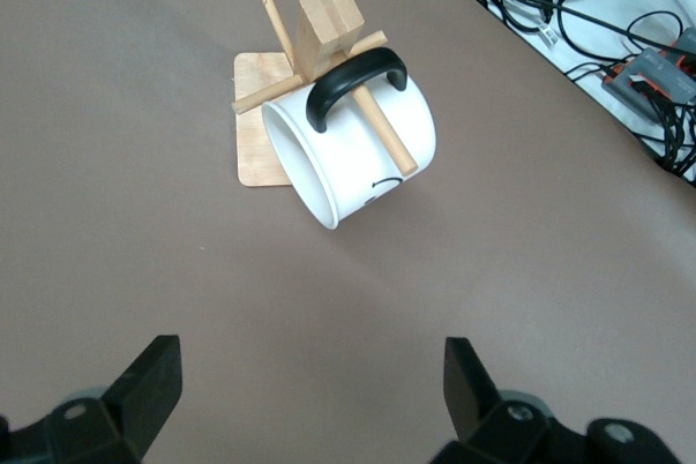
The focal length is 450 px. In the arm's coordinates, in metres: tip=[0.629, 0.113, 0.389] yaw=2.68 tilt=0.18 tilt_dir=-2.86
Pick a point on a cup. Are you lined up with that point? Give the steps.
Cup: pixel (338, 164)
Spot straight below the gripper: (292, 253)
Offset right in the picture: about 0.023 m
Offset up in the picture: about 0.082 m
Picture right, in the arm's axes = (cos(yaw), sin(yaw)) = (cos(2.68), sin(2.68)) = (-0.895, 0.445)
Picture up, in the arm's axes = (-sin(yaw), cos(yaw)) = (-0.445, -0.895)
Move = offset right * picture right + offset up * picture up = 0.023 * (-0.895, 0.445) + 0.082 * (-0.445, -0.895) = (-0.057, -0.063) m
New position = tip + move = (0.629, 0.113) + (-0.057, -0.063) = (0.572, 0.050) m
Distance to move = sqrt((-0.057)^2 + (-0.063)^2) = 0.085 m
Lined up (within 0.02 m)? 0.085 >= 0.02, so no
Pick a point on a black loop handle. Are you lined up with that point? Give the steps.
Black loop handle: pixel (379, 60)
Spot straight below the gripper: (292, 253)
Offset right in the picture: about 0.042 m
Offset up in the picture: about 0.135 m
Picture right, in the arm's axes = (cos(yaw), sin(yaw)) = (cos(2.68), sin(2.68)) = (-0.895, 0.445)
Picture up, in the arm's axes = (-sin(yaw), cos(yaw)) = (-0.445, -0.895)
Move = offset right * picture right + offset up * picture up = 0.042 * (-0.895, 0.445) + 0.135 * (-0.445, -0.895) = (-0.098, -0.102) m
New position = tip + move = (0.629, 0.113) + (-0.098, -0.102) = (0.531, 0.011) m
Distance to move = sqrt((-0.098)^2 + (-0.102)^2) = 0.141 m
Lined up (within 0.02 m)? 0.141 >= 0.02, so no
